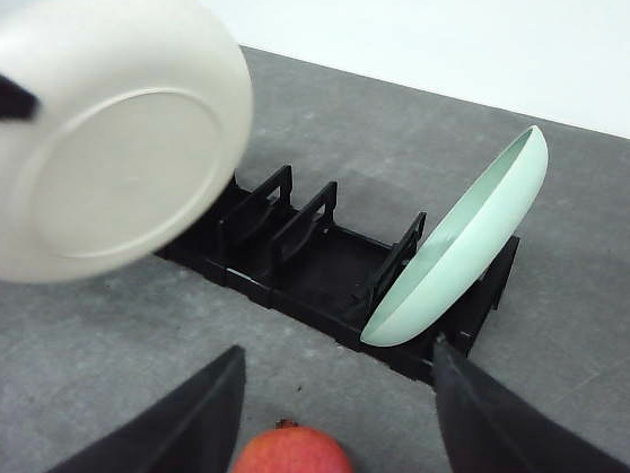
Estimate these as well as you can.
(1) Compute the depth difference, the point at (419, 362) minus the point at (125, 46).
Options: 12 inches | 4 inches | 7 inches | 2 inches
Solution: 4 inches
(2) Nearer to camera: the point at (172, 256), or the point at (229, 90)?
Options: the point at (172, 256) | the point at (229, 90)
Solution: the point at (229, 90)
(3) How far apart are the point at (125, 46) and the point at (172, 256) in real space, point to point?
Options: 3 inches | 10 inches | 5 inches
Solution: 10 inches
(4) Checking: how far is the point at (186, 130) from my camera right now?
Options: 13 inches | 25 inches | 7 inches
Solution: 13 inches
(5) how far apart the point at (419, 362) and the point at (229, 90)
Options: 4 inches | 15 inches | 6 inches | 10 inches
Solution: 10 inches
